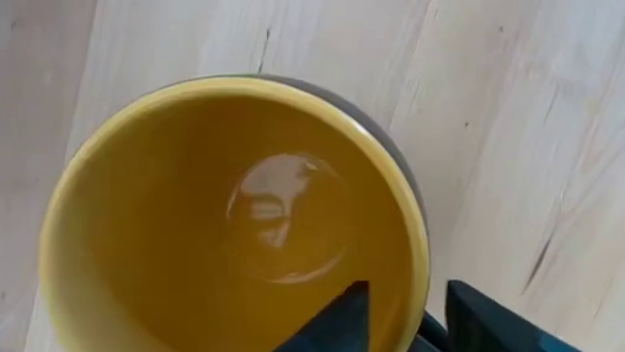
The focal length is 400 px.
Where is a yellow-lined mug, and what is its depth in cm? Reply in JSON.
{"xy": [235, 204], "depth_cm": 15.6}
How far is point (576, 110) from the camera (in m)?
0.20
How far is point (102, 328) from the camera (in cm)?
10.4
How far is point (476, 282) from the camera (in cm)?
20.9
